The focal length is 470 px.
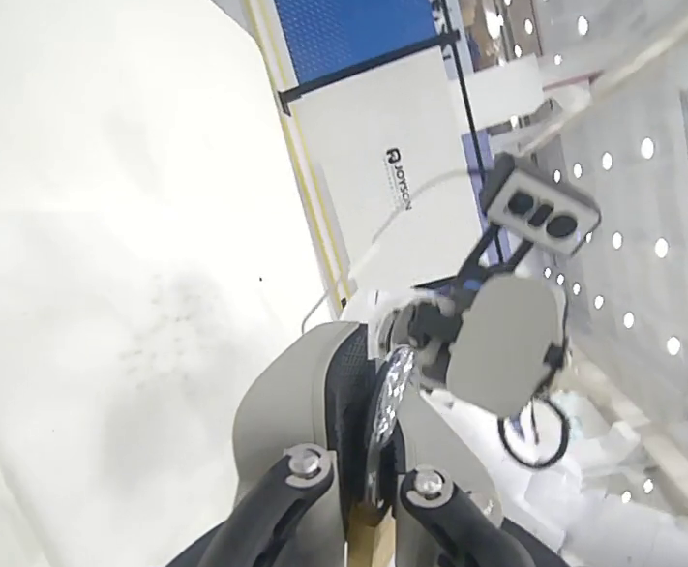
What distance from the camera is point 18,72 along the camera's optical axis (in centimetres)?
26.8

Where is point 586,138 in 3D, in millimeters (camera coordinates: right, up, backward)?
(3234, 1931, -6275)

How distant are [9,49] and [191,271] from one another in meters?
0.170

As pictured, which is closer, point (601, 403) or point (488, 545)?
point (488, 545)

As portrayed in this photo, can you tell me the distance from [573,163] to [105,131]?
23.949ft

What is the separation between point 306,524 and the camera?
8.2cm

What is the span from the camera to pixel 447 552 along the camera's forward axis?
0.075m

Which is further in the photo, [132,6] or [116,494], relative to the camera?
[132,6]

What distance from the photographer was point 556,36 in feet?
19.105

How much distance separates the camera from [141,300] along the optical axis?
1.021 feet

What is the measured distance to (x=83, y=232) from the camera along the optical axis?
0.280 meters

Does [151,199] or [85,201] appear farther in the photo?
[151,199]

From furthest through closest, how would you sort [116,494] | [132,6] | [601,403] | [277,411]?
[601,403]
[132,6]
[116,494]
[277,411]

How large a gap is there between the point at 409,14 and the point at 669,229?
162.62 inches

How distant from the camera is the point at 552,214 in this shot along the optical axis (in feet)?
0.890

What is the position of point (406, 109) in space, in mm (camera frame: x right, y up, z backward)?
(366, 987, -2830)

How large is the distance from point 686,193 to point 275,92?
172.68 inches

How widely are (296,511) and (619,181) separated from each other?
6775mm

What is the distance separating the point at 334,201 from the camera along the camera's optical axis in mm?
3042

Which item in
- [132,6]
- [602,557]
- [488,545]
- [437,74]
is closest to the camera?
[488,545]

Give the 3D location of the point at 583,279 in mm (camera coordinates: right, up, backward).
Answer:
(3494, 86, -6588)

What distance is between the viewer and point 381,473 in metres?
0.108

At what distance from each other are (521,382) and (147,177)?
30.1 centimetres
